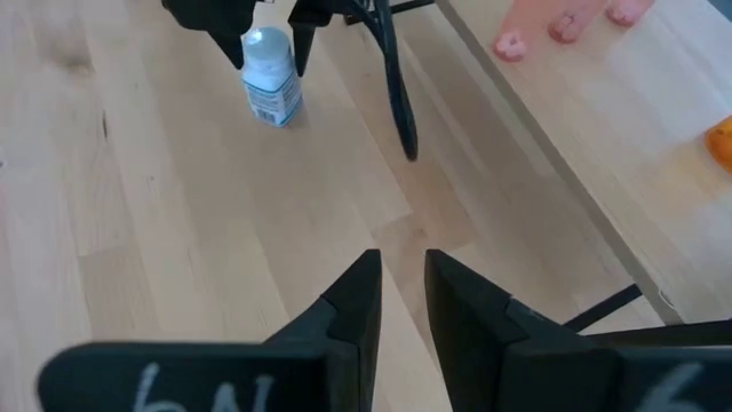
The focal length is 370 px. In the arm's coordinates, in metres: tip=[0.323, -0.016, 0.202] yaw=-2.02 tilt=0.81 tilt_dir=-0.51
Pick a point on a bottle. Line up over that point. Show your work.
Bottle: at (270, 79)
Spot straight below the gripper: (360, 335)
Gap right in the image ~ -0.083 m
Gap up in the image ~ 0.201 m
Image right, in the arm's axes = (cos(yaw), sin(yaw)) = (cos(-2.02), sin(-2.02)) = (-0.434, -0.901)
Image up, in the arm's axes = (-sin(yaw), cos(yaw)) = (0.901, -0.434)
Move = gap right * image right + gap up * image up = -0.083 * (-0.434, -0.901) + 0.201 * (0.901, -0.434) = (0.217, -0.012) m
Goal = tip + move = (0.323, -0.016) + (0.217, -0.012) = (0.540, -0.028) m
Distance to move = sqrt(0.217**2 + (-0.012)**2) = 0.217 m
Lined up already (within 0.02 m)? 0.217 >= 0.02, so no
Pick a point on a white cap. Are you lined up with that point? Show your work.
White cap: at (265, 41)
Spot straight below the gripper: (360, 335)
Gap right in the image ~ -0.086 m
Gap up in the image ~ 0.220 m
Image right, in the arm's axes = (cos(yaw), sin(yaw)) = (cos(-2.02), sin(-2.02)) = (-0.434, -0.901)
Image up, in the arm's axes = (-sin(yaw), cos(yaw)) = (0.901, -0.434)
Move = gap right * image right + gap up * image up = -0.086 * (-0.434, -0.901) + 0.220 * (0.901, -0.434) = (0.236, -0.018) m
Goal = tip + move = (0.323, -0.016) + (0.236, -0.018) = (0.559, -0.034) m
Distance to move = sqrt(0.236**2 + (-0.018)**2) = 0.237 m
Lined up (within 0.02 m)? 0.237 >= 0.02, so no
